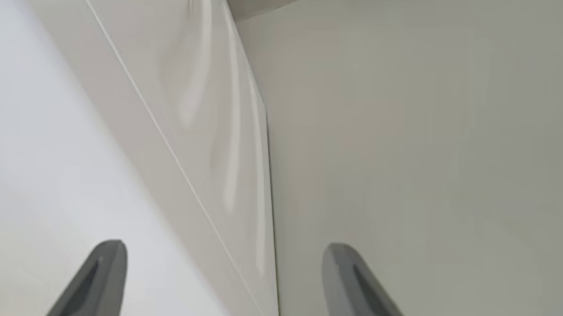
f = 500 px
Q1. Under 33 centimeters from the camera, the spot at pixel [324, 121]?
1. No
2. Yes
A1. 1. No

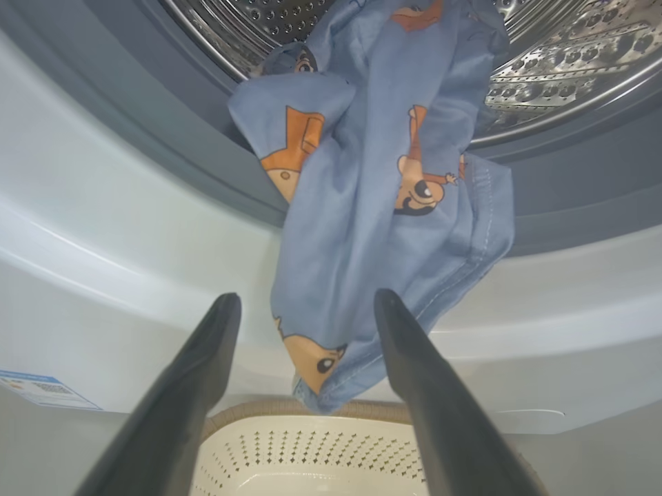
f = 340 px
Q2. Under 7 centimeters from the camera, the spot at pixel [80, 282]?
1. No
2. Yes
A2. 1. No

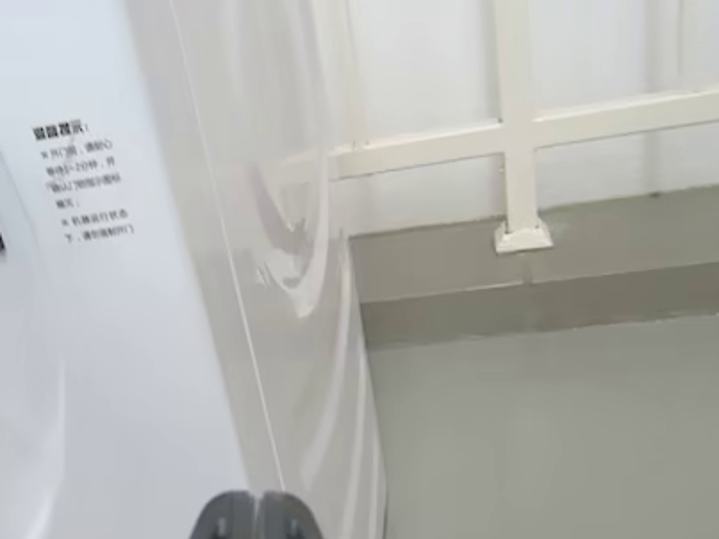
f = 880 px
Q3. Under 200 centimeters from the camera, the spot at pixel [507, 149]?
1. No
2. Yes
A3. 2. Yes

